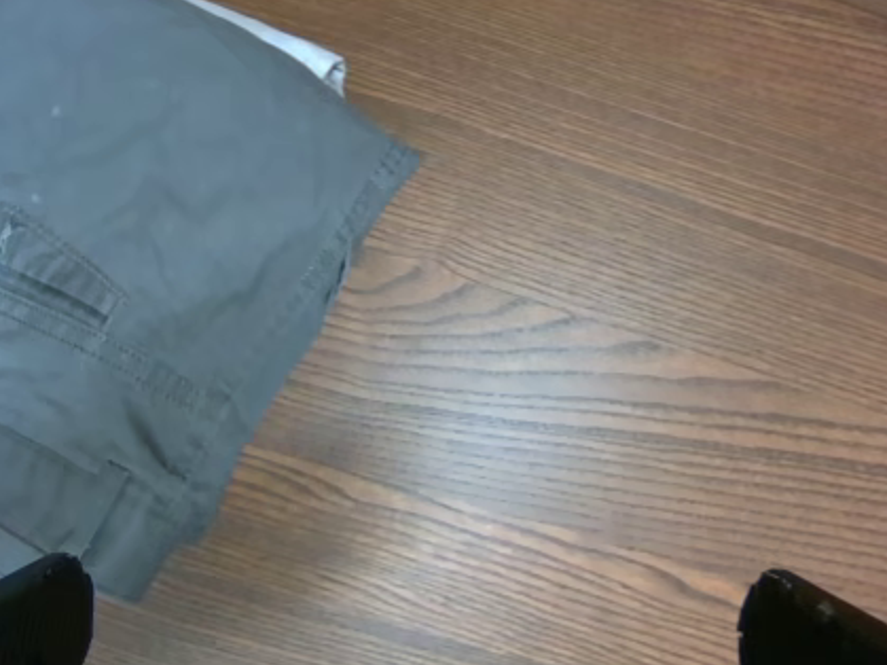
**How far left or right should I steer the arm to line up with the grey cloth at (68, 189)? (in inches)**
left by 6.3in

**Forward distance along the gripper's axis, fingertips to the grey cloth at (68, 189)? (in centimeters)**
approximately 23.9cm

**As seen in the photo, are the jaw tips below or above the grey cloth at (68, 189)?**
below

